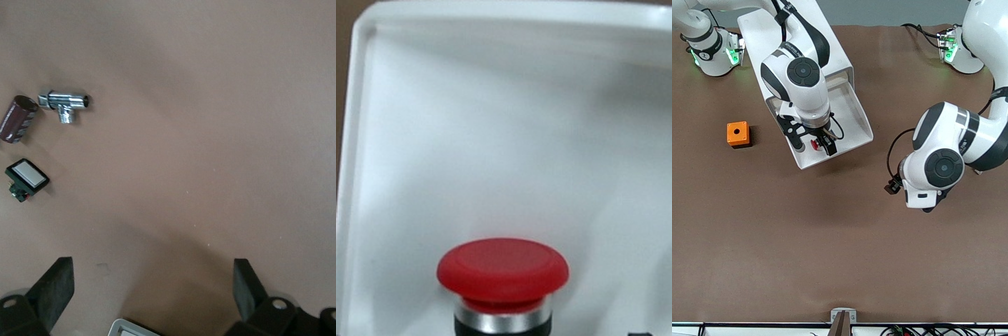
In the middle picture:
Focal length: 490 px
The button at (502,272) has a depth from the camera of 14.1 centimeters.
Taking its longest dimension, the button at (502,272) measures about 4.0 centimeters.
